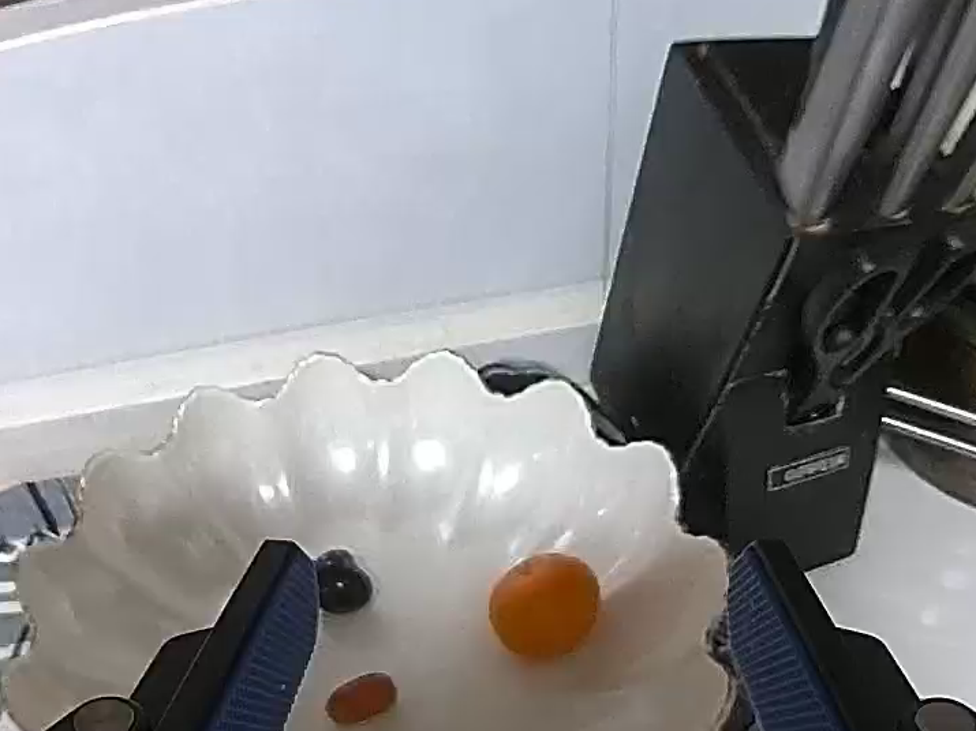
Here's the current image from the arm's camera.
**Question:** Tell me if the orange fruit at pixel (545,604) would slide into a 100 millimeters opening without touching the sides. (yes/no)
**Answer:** yes

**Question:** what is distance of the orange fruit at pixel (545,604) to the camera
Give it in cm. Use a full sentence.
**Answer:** The camera sees the orange fruit at pixel (545,604) at a depth of 32 centimeters.

